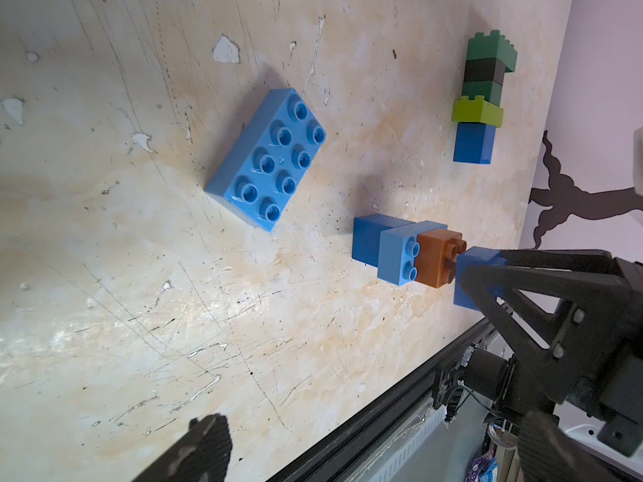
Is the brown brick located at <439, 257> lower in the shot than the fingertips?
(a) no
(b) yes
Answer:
a
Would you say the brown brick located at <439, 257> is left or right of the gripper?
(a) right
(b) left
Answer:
a
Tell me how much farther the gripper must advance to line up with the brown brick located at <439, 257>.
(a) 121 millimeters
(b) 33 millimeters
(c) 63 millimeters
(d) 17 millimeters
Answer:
a
